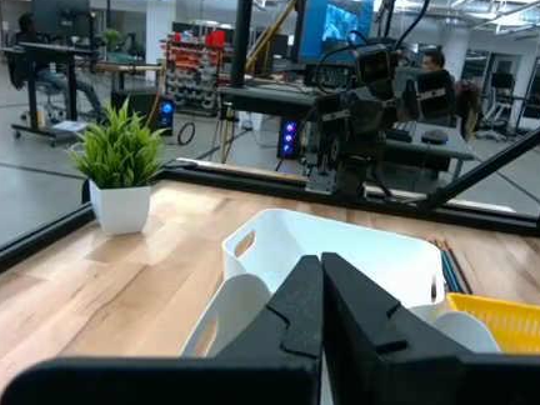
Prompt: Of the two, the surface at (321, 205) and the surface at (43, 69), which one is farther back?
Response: the surface at (43, 69)

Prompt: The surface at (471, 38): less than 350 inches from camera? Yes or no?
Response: yes

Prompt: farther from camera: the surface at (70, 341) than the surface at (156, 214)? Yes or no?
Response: no

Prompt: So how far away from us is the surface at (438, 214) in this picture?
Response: around 29 inches

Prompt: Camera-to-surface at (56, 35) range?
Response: around 138 inches

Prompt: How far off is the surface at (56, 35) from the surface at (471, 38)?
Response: around 153 inches

